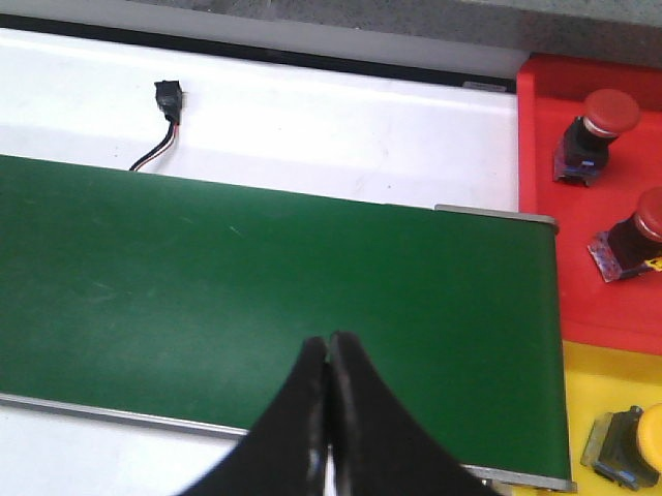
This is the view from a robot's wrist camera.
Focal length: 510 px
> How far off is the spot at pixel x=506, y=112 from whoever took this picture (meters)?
It's about 0.453 m away.
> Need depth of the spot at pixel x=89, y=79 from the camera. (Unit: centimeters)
It's roughly 46.5 cm from the lens.
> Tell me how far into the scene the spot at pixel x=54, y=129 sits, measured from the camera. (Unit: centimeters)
The camera is 43.8 cm from the spot at pixel x=54, y=129.
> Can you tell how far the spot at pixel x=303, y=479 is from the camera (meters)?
The depth is 0.063 m.
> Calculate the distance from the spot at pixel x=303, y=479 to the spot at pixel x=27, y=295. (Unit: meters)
It's about 0.293 m.
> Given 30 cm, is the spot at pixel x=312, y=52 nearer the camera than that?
No
